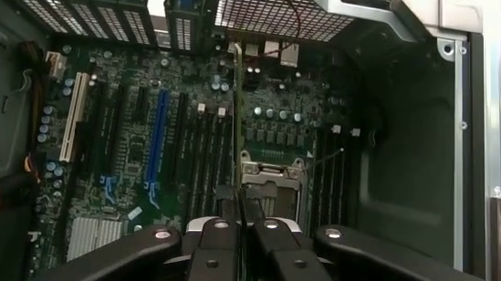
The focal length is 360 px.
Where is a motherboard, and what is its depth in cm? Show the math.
Position in the image: (143, 129)
Edges: (38, 157), (345, 163)
Size in pixels = sqrt((345 - 38)**2 + (163 - 157)**2) = 307 px
True size ~ 30.1 cm
Distance from the camera = focal length * true size / size in pixels = 360 * 30.1 / 307 = 35.3 cm
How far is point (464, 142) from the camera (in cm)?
22.6
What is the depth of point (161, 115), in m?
0.358
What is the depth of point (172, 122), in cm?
36.2
